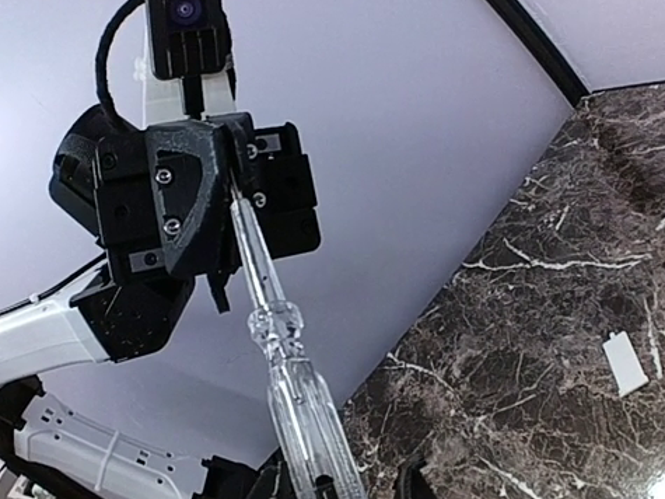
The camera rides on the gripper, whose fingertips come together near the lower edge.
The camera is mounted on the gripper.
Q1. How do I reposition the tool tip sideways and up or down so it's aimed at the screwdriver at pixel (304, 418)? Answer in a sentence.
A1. The planar move that aligns the end effector with the screwdriver at pixel (304, 418) is 0.8 centimetres to the left and 1.1 centimetres up.

